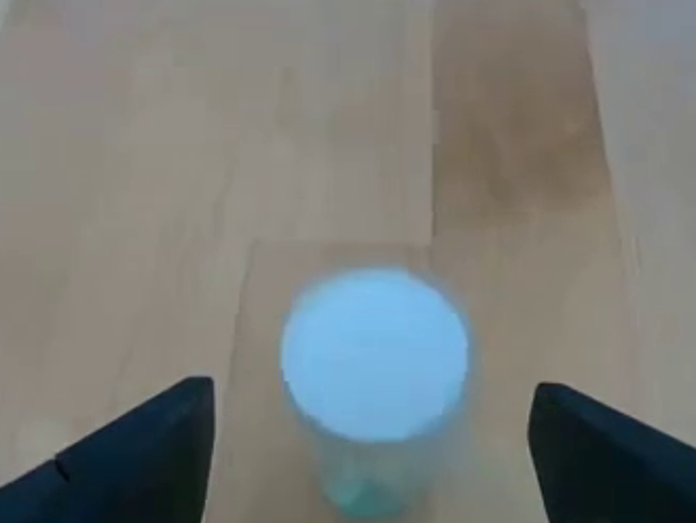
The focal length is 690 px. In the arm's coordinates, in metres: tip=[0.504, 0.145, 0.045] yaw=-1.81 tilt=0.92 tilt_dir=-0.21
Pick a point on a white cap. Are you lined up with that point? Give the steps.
White cap: at (375, 358)
Spot straight below the gripper: (376, 413)
Error right in the picture: about 0.000 m
Error up in the picture: about 0.001 m
Picture right, in the arm's axes = (cos(yaw), sin(yaw)) = (cos(-1.81), sin(-1.81)) = (-0.237, -0.972)
Picture up, in the arm's axes = (-sin(yaw), cos(yaw)) = (0.972, -0.237)
Move = error right * picture right + error up * picture up = 0.000 * (-0.237, -0.972) + 0.001 * (0.972, -0.237) = (0.001, 0.000) m
Goal = tip + move = (0.504, 0.145) + (0.001, 0.000) = (0.505, 0.145) m
Distance to move = sqrt(0.001^2 + 0.000^2) = 0.001 m
Lined up (within 0.02 m)? 0.001 < 0.02, so yes
